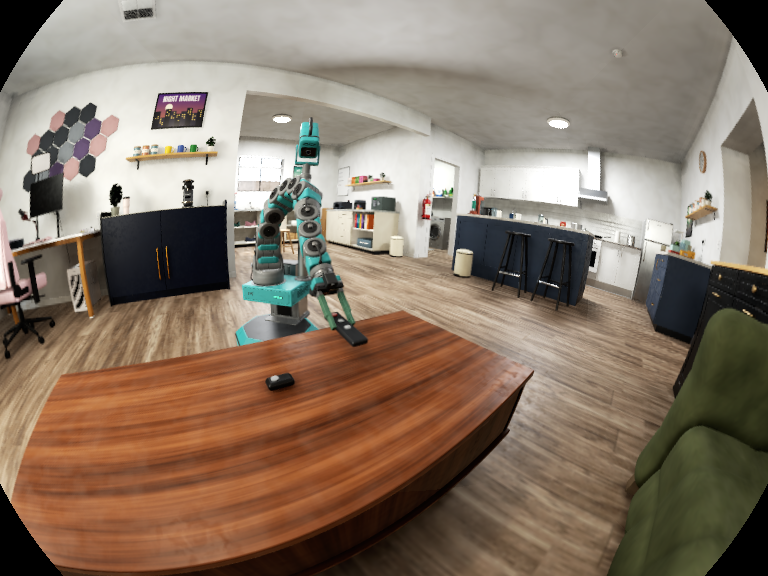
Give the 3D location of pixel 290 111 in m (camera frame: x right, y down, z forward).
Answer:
(-1.732, -3.269, 3.824)

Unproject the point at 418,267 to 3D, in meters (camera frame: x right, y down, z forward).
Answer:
(0.540, -0.321, 4.032)

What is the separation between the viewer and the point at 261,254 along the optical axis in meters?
1.108

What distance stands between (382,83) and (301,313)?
11.085 feet

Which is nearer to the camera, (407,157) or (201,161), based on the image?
(201,161)

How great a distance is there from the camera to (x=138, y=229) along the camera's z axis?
1597mm

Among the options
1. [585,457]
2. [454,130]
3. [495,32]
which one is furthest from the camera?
[454,130]

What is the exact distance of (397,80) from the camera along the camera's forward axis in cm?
275.8

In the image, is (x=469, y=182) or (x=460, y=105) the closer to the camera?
(x=460, y=105)

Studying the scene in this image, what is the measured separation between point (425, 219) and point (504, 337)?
11.097 feet

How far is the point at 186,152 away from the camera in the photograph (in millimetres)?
1916

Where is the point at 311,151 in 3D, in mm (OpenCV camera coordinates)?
(-335, -630, 1054)

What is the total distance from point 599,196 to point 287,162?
23.168 feet

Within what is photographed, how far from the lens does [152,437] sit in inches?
10.39

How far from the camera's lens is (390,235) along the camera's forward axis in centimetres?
507.8

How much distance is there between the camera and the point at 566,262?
8.519ft

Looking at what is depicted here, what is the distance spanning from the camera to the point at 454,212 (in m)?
5.448

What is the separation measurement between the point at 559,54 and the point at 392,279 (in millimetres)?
3300

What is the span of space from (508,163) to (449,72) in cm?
352.4

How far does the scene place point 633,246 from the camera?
3.044 m

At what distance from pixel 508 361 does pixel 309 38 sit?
322.0 centimetres

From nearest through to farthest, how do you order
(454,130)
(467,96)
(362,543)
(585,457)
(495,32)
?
(362,543) → (585,457) → (495,32) → (467,96) → (454,130)

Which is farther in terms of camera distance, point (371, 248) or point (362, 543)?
point (371, 248)
